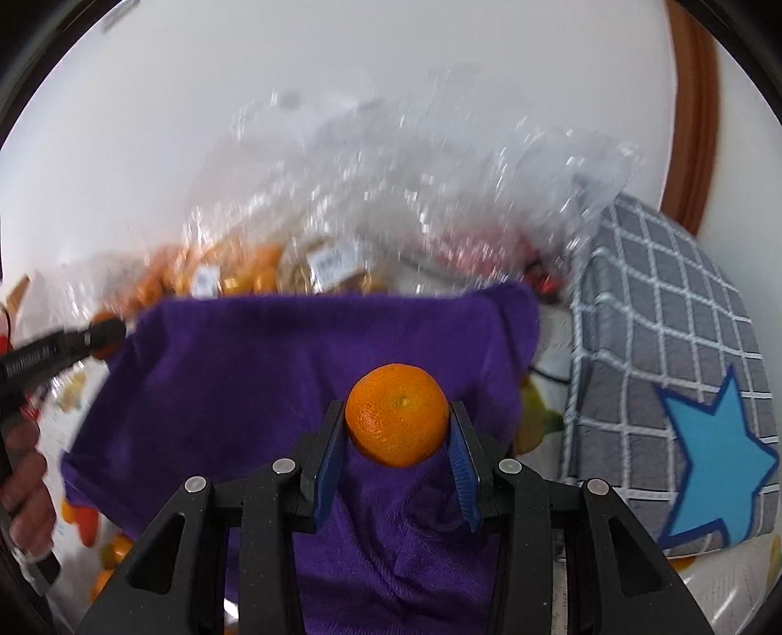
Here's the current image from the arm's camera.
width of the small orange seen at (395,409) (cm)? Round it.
About 4cm

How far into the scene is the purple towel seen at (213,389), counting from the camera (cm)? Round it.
About 20cm

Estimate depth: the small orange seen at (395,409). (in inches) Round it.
About 4in

